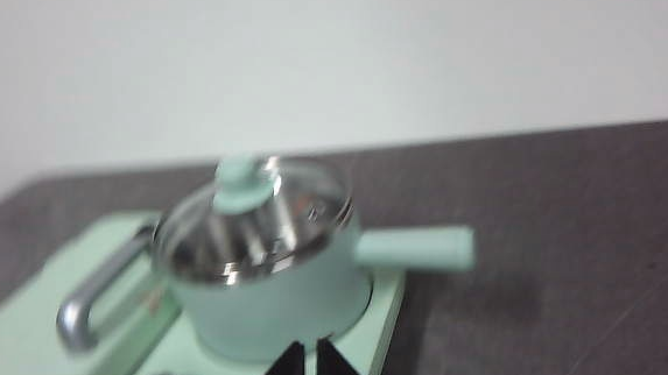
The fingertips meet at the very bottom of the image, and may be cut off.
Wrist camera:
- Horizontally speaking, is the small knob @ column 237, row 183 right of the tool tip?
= No
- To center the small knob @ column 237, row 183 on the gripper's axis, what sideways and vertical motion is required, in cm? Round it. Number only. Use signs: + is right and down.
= (-5, 3)
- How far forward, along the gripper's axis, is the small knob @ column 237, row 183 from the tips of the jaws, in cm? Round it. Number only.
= 26
